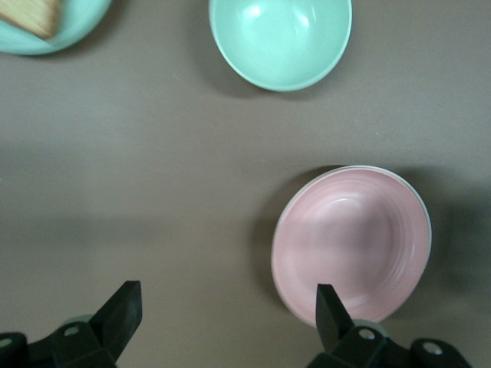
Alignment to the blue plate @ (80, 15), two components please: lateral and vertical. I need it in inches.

Left: 6.2 inches, up: 8.7 inches

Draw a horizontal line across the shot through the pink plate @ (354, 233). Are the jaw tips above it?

No

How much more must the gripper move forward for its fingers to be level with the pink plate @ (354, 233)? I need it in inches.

Approx. 7.8 inches

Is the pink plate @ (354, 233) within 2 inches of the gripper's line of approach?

No

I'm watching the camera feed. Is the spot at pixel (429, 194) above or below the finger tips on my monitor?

Above

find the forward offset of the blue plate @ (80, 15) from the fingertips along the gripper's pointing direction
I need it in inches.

Approx. 5.9 inches

